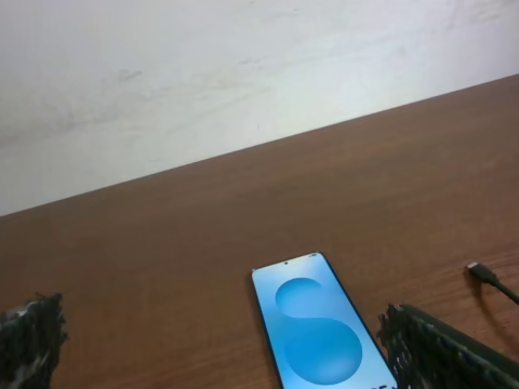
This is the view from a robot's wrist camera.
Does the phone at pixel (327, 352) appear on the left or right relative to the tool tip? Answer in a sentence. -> In the photo, the phone at pixel (327, 352) is found to the right of the gripper.
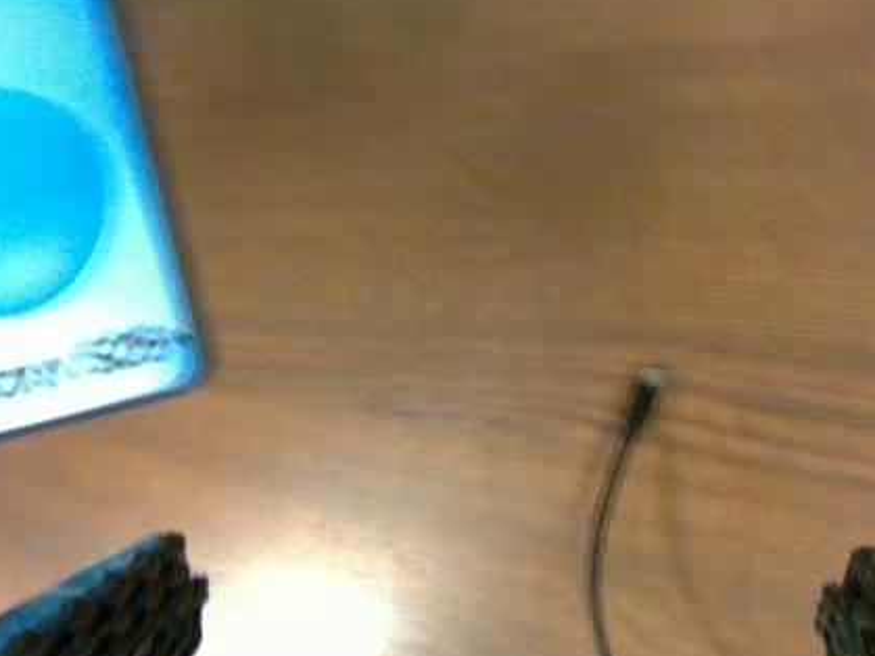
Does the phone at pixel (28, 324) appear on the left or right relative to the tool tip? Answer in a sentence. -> In the photo, the phone at pixel (28, 324) is found to the left of the gripper.
